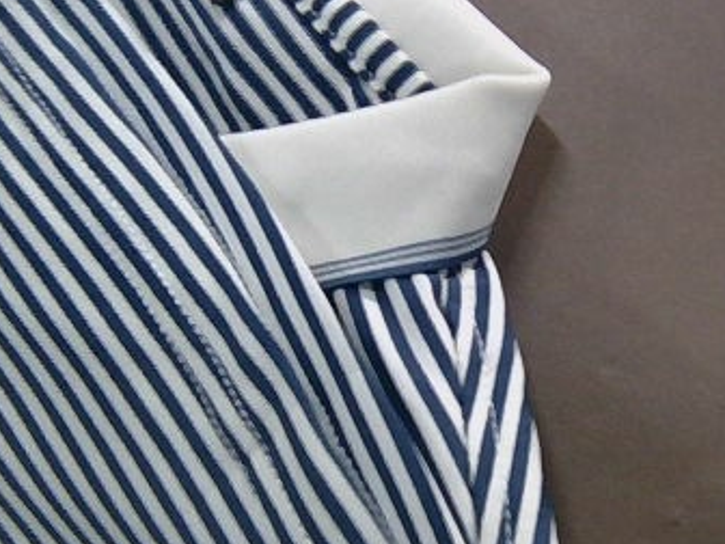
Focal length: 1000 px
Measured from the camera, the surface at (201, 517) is 0.221 m away.
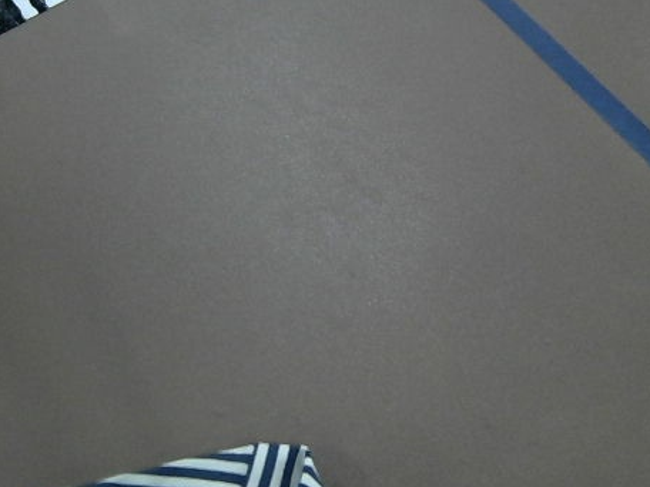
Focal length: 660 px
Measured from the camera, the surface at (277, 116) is 0.259 m away.
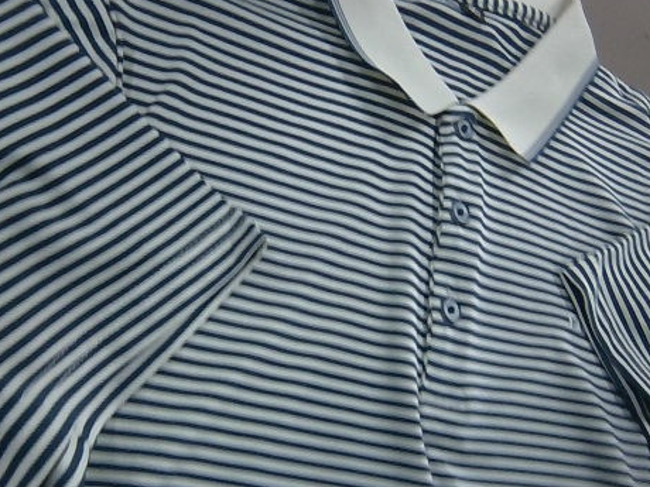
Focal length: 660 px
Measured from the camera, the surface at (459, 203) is 0.328 m away.
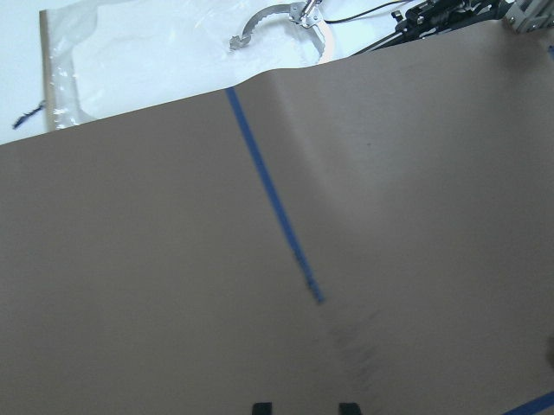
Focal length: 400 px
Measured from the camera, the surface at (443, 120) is 0.453 m away.
